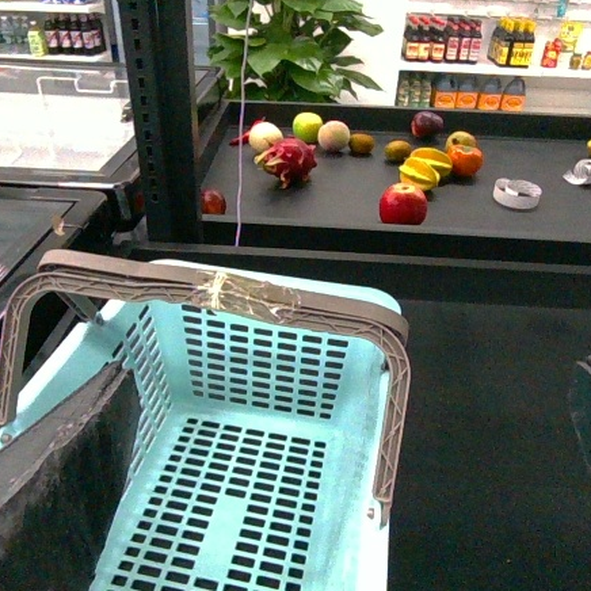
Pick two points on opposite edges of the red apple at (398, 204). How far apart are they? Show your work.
Real size: about 8.9 cm
Opposite edges: (380, 204), (426, 204)
Size in pixels = 426 - 380 = 46 px
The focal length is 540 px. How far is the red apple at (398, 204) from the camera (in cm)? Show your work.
Distance from the camera = focal length * real size / size in pixels = 540 * 8.9 / 46 = 104.5 cm
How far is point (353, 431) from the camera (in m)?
0.604
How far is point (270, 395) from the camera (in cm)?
64.4
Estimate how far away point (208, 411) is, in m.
0.659
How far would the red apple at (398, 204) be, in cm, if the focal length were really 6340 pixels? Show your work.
Distance from the camera = focal length * real size / size in pixels = 6340 * 8.9 / 46 = 1226.7 cm
